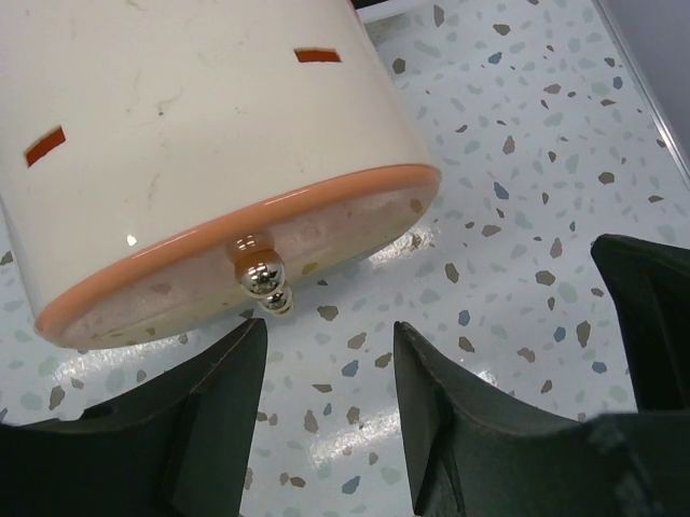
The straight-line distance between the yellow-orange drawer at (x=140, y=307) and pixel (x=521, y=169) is 391 mm.
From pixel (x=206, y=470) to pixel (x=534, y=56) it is 526 mm.
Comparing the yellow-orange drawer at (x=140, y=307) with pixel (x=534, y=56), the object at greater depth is pixel (x=534, y=56).
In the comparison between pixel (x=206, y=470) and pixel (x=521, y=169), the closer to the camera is pixel (x=206, y=470).
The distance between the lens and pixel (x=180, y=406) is 77 mm.
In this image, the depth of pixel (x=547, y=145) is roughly 451 mm.
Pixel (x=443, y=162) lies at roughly 436 mm from the camera.
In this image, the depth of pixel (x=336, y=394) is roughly 388 mm.
